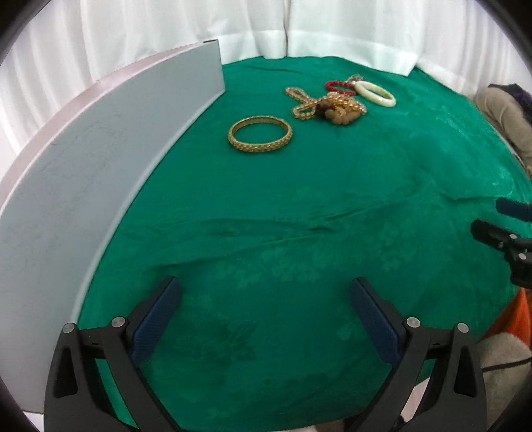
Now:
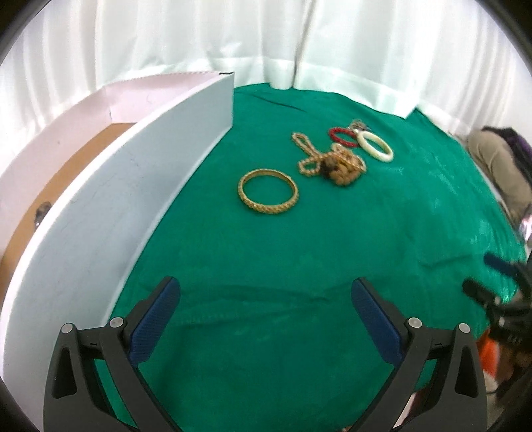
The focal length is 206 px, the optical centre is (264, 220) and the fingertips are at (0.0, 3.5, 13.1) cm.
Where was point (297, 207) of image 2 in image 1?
[291, 145]
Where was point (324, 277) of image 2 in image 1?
[325, 207]
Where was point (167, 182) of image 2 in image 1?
[156, 136]
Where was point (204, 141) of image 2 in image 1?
[195, 101]
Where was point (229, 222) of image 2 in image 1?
[218, 164]
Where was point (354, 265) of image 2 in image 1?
[361, 193]
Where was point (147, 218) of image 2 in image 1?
[136, 170]
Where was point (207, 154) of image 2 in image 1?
[199, 115]
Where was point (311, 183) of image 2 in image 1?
[307, 125]
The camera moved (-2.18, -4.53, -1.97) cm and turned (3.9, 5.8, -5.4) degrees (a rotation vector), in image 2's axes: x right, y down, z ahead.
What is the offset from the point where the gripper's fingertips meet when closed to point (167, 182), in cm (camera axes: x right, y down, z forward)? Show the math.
Same point in image 1: (156, 136)
Lens distortion: too large to triangulate
Estimated depth: about 18.9 cm
Right of the camera: about -9.8 cm
Down from the camera: about -3.9 cm
From the fingertips = (right, down, depth) - fingertips = (-9.8, -3.9, 18.9) - (0.0, 3.5, 13.1) = (-9.8, -7.4, 5.8) cm
Would the fingertips close on that exact spot? no
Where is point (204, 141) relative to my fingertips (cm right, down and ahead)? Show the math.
Same point in image 1: (195, 101)
Lens distortion: too large to triangulate
Estimated depth: about 24.6 cm
Right of the camera: about -7.7 cm
Down from the camera: about -10.4 cm
From the fingertips = (right, down, depth) - fingertips = (-7.7, -10.4, 24.6) - (0.0, 3.5, 13.1) = (-7.7, -13.9, 11.5) cm
Would the fingertips close on that exact spot? no
